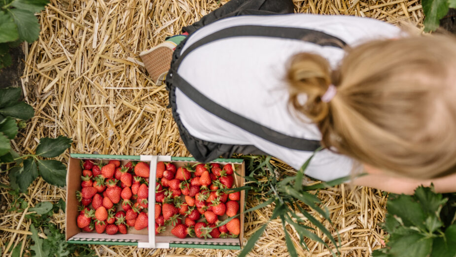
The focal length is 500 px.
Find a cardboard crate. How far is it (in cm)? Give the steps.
Pixel: (147, 232)
Edge pixels: (66, 202), (242, 216)
Apparent size = √((242 − 66)² + (216 − 202)²) = 177 px
Physical size ≈ 37.7 cm
Depth = focal length × physical size / apparent size = 500 × 37.7 / 177 = 106.5 cm
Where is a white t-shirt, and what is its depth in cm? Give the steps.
Pixel: (266, 83)
Edge pixels: (178, 107), (399, 35)
Apparent size = √((399 − 178)² + (107 − 35)²) = 232 px
Physical size ≈ 33.1 cm
Depth = focal length × physical size / apparent size = 500 × 33.1 / 232 = 71.3 cm
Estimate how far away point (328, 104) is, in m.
0.622
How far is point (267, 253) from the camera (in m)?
1.113
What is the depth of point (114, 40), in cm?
112.3
